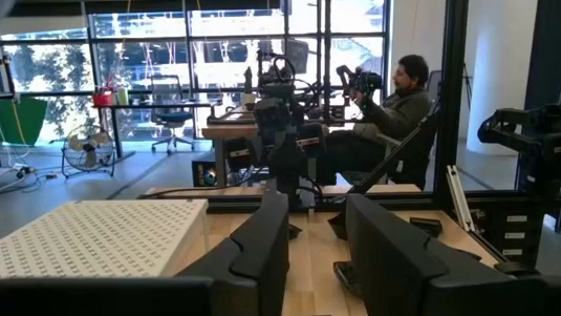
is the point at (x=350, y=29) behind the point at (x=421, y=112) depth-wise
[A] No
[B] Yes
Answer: B
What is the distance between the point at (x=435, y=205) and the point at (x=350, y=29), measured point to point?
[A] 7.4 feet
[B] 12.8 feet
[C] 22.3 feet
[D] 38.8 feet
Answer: B
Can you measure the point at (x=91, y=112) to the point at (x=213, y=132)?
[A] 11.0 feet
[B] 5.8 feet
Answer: A
